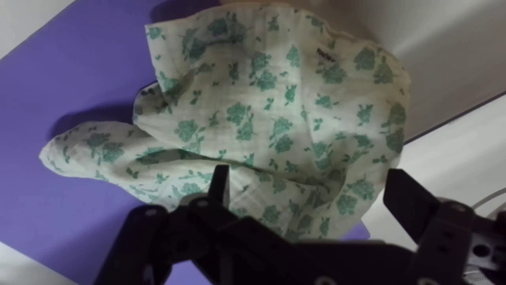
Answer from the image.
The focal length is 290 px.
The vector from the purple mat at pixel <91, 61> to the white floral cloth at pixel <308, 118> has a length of 14.5cm.
